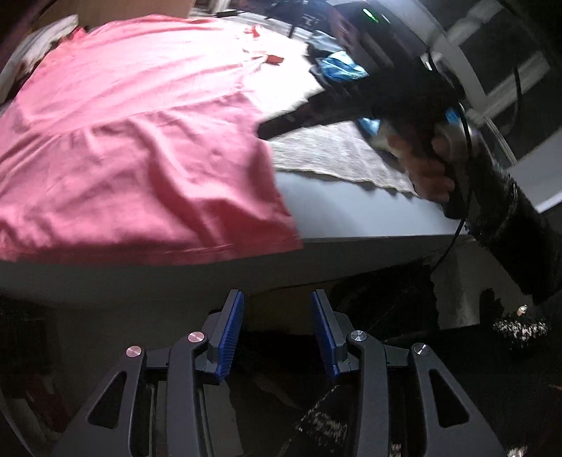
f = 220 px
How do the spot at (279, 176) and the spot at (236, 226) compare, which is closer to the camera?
The spot at (236, 226)
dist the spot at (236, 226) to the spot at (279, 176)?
2.9in
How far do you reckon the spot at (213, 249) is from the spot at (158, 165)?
3.4in
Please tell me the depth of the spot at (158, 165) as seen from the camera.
6.1in
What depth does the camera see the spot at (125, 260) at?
5.4in
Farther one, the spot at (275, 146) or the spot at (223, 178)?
The spot at (275, 146)
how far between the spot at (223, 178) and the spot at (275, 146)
3.0in
